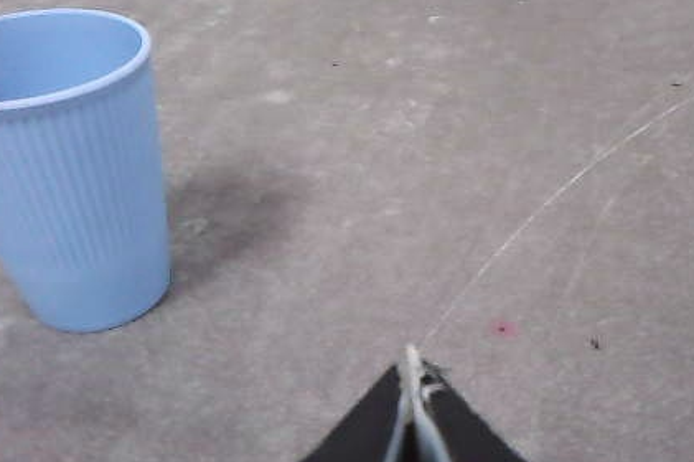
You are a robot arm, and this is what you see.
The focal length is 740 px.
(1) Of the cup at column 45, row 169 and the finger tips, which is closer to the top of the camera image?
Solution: the cup at column 45, row 169
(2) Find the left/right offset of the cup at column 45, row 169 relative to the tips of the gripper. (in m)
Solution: left by 0.118 metres
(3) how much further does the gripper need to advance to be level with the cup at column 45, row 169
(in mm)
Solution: 118 millimetres
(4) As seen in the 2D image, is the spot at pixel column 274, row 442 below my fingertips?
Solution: yes
